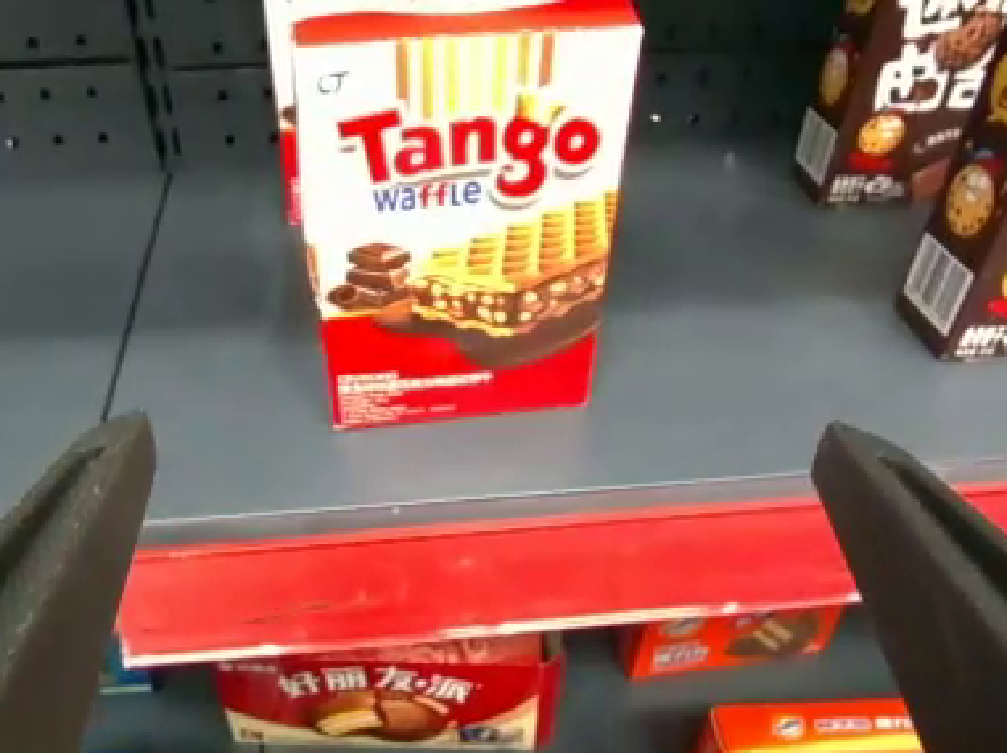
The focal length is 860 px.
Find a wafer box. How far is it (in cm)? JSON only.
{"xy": [466, 88], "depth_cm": 24.1}
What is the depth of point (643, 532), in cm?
28.9
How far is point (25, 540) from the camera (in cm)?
9.4
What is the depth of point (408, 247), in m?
0.271
